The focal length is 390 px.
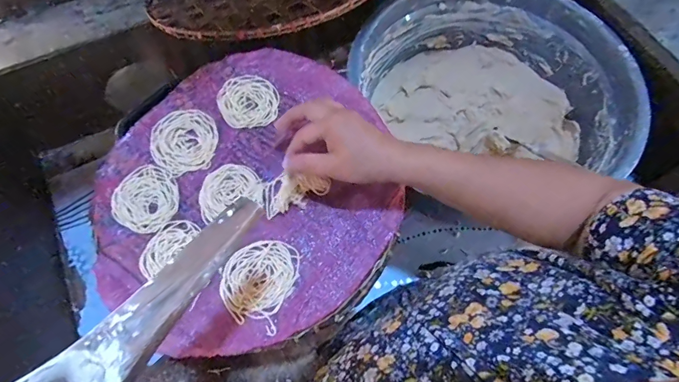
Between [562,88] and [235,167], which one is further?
[562,88]

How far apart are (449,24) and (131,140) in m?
0.559

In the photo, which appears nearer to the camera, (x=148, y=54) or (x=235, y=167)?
(x=235, y=167)

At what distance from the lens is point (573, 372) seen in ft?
0.719

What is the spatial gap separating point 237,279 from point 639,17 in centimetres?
86.1

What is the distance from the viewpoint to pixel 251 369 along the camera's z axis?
1.857ft

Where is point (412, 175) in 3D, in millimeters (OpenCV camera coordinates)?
(71, -15, 378)

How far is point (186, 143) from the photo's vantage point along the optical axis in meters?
0.467

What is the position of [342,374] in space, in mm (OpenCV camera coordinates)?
(3, 151, 320)

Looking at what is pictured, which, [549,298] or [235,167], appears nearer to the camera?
[549,298]

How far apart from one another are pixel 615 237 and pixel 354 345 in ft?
0.749

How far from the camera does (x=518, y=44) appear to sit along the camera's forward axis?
69.0 centimetres

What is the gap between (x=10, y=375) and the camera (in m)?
0.495

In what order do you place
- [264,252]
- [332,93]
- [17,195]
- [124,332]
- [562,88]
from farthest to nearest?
[562,88] > [17,195] > [332,93] > [264,252] > [124,332]

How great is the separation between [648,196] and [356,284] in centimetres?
26.5

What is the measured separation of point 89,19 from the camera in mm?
688

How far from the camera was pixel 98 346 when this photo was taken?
20.1cm

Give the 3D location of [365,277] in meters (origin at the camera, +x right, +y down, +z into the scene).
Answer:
(0.028, 0.092, 0.411)

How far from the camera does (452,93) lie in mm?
681

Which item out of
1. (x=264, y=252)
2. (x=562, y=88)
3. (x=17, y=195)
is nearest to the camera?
(x=264, y=252)

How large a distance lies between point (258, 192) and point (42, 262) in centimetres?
40.8

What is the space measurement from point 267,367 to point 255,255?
0.784ft

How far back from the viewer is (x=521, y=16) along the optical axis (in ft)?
2.156
